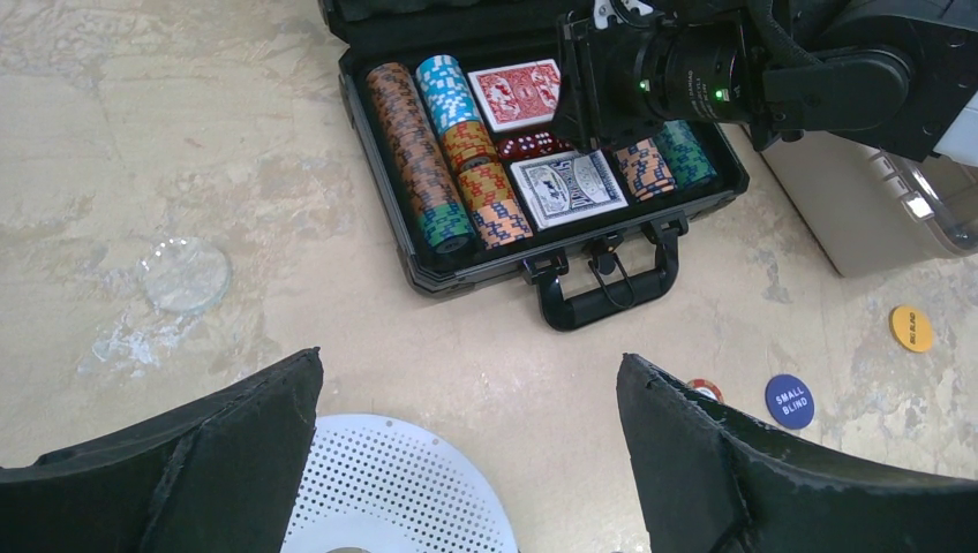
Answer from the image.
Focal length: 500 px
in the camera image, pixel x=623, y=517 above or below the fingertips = below
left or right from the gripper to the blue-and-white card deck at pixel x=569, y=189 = right
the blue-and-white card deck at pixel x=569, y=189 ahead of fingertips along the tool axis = 26 centimeters
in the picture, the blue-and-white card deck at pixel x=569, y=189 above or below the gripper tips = above
